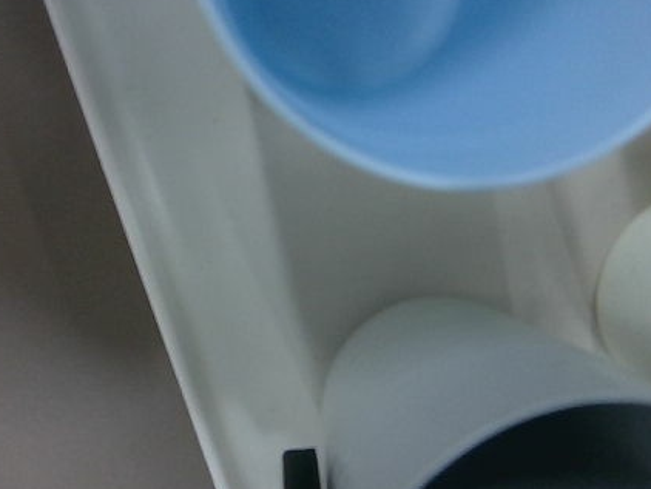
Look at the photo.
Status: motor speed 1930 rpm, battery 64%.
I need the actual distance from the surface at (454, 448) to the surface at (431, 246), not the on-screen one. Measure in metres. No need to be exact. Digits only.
0.07

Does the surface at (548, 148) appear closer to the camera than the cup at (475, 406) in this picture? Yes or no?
yes

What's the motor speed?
The motor speed is 1930 rpm.

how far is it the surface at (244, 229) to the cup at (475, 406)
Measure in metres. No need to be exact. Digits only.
0.07

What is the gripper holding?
It isn't clearly holding anything, though a dark tip at the bottom edge is right beside a pale cup.

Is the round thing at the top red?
No, the round thing at the top is blue.

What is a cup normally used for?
A cup is normally used for holding drinks.

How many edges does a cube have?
A cube has 12 edges.

